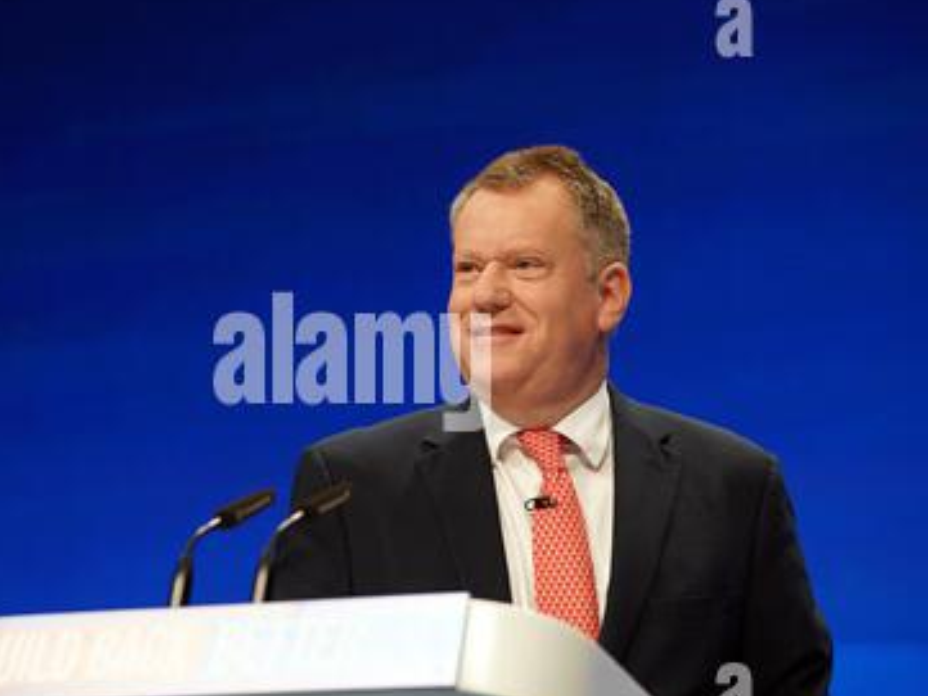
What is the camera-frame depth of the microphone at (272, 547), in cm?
586.4
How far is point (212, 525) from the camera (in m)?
5.891
